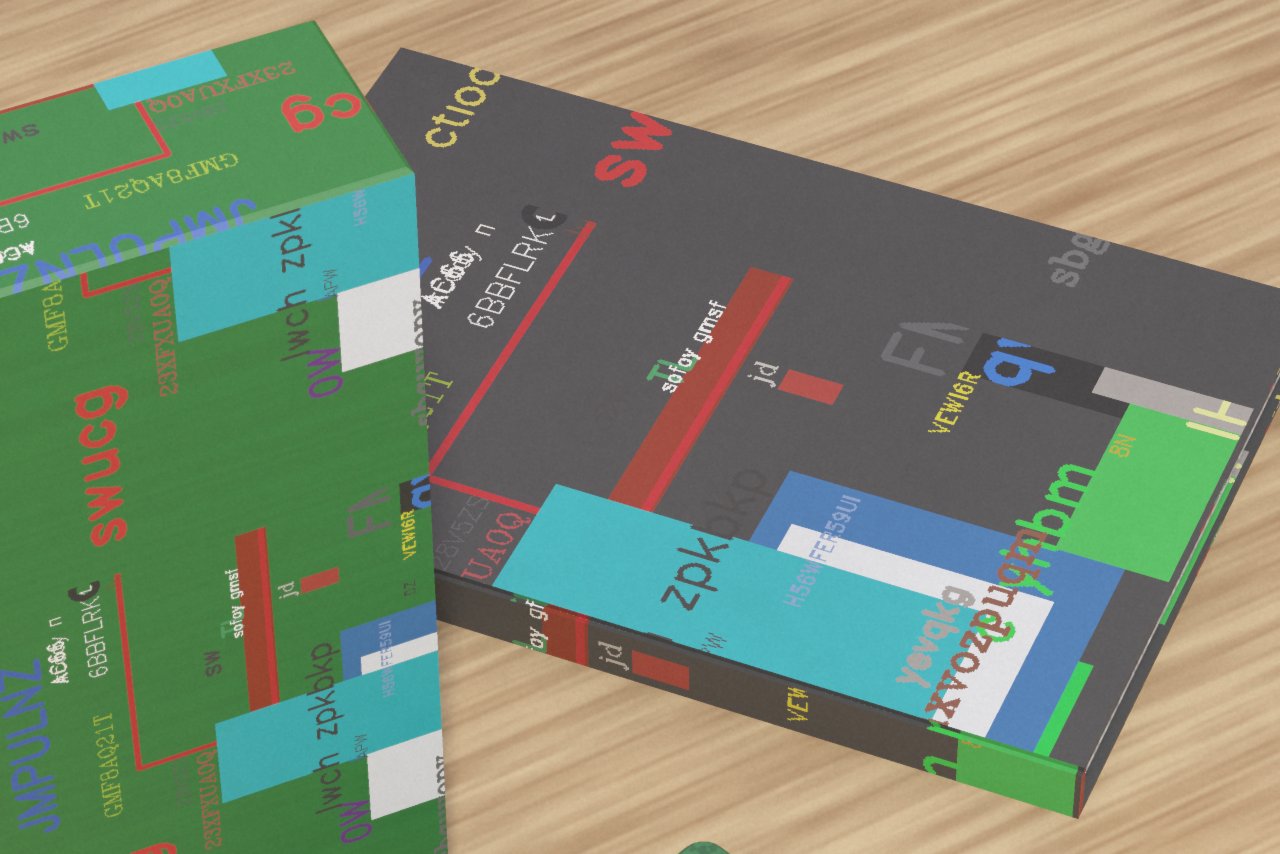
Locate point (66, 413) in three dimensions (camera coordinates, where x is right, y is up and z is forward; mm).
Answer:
(-76, 2, 649)

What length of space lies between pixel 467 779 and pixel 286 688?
10.0cm

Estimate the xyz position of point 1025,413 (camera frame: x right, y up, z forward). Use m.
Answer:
(0.066, 0.002, 0.843)

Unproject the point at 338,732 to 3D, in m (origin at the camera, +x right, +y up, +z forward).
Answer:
(-0.044, -0.044, 0.713)

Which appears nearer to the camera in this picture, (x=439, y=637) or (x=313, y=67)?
(x=313, y=67)

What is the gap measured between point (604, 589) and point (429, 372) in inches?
2.39

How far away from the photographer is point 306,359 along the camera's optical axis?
66.2cm

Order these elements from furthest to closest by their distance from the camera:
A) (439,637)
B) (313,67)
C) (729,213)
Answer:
(729,213) > (439,637) > (313,67)

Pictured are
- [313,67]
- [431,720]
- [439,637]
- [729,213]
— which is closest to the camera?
[313,67]

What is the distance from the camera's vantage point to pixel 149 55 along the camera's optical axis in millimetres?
931

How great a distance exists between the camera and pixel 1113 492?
2.719 feet

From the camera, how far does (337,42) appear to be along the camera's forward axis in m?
0.933

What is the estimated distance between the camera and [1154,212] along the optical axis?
89.7 centimetres

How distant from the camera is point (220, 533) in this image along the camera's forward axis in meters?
0.676

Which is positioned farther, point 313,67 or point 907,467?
point 907,467

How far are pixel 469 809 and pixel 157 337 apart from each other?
0.167 metres

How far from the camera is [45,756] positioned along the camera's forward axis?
0.690 metres

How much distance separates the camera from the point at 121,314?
0.642m

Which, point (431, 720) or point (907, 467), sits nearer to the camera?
point (431, 720)

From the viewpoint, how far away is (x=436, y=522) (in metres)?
0.825

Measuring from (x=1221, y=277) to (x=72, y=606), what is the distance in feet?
0.885

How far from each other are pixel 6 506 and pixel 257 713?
2.52 inches

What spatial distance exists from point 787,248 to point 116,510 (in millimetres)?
234
